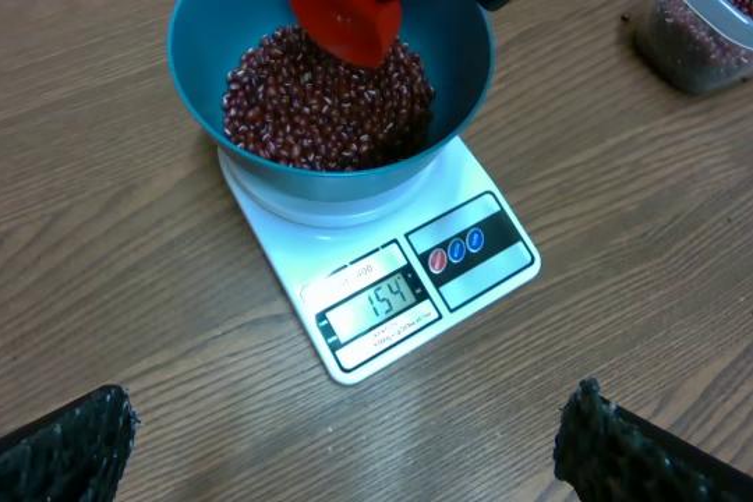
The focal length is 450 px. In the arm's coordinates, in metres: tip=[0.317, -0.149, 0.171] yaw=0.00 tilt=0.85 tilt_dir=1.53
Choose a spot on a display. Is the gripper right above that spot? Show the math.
Display: at (388, 297)
Going straight down, the gripper lands at: (335, 430)
Offset right in the picture ≈ 0.029 m
Offset up in the picture ≈ 0.073 m
Picture right, in the arm's axes = (cos(yaw), sin(yaw)) = (cos(0.00), sin(0.00)) = (1.000, 0.000)
Picture up, in the arm's axes = (-sin(yaw), cos(yaw)) = (0.000, 1.000)
Move = offset right × picture right + offset up × picture up = 0.029 × (1.000, 0.000) + 0.073 × (0.000, 1.000) = (0.029, 0.073) m
Target = tip + move = (0.317, -0.149) + (0.029, 0.073) = (0.346, -0.076) m
Distance to move = √(0.029² + 0.073²) = 0.079 m
Lined up (within 0.02 m)? 0.079 ≥ 0.02, so no
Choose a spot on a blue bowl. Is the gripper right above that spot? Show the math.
Blue bowl: at (218, 28)
Going straight down, the gripper lands at: (335, 430)
Offset right in the picture ≈ -0.074 m
Offset up in the picture ≈ 0.211 m
Picture right, in the arm's axes = (cos(yaw), sin(yaw)) = (cos(0.00), sin(0.00)) = (1.000, 0.000)
Picture up, in the arm's axes = (-sin(yaw), cos(yaw)) = (0.000, 1.000)
Move = offset right × picture right + offset up × picture up = -0.074 × (1.000, 0.000) + 0.211 × (0.000, 1.000) = (-0.074, 0.211) m
Target = tip + move = (0.317, -0.149) + (-0.074, 0.211) = (0.243, 0.062) m
Distance to move = √((-0.074)² + 0.211²) = 0.224 m
Lined up (within 0.02 m)? 0.224 ≥ 0.02, so no
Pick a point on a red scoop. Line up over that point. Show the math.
Red scoop: at (350, 27)
Going straight down, the gripper lands at: (335, 430)
Offset right in the picture ≈ 0.001 m
Offset up in the picture ≈ 0.202 m
Picture right, in the arm's axes = (cos(yaw), sin(yaw)) = (cos(0.00), sin(0.00)) = (1.000, 0.000)
Picture up, in the arm's axes = (-sin(yaw), cos(yaw)) = (0.000, 1.000)
Move = offset right × picture right + offset up × picture up = 0.001 × (1.000, 0.000) + 0.202 × (0.000, 1.000) = (0.001, 0.202) m
Target = tip + move = (0.317, -0.149) + (0.001, 0.202) = (0.318, 0.053) m
Distance to move = √(0.001² + 0.202²) = 0.202 m
Lined up before the move (within 0.02 m)? 0.202 ≥ 0.02, so no
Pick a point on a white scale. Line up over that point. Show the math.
White scale: at (395, 260)
Going straight down, the gripper lands at: (335, 430)
Offset right in the picture ≈ 0.034 m
Offset up in the picture ≈ 0.096 m
Picture right, in the arm's axes = (cos(yaw), sin(yaw)) = (cos(0.00), sin(0.00)) = (1.000, 0.000)
Picture up, in the arm's axes = (-sin(yaw), cos(yaw)) = (0.000, 1.000)
Move = offset right × picture right + offset up × picture up = 0.034 × (1.000, 0.000) + 0.096 × (0.000, 1.000) = (0.034, 0.096) m
Target = tip + move = (0.317, -0.149) + (0.034, 0.096) = (0.351, -0.053) m
Distance to move = √(0.034² + 0.096²) = 0.102 m
Lined up before the move (within 0.02 m)? 0.102 ≥ 0.02, so no
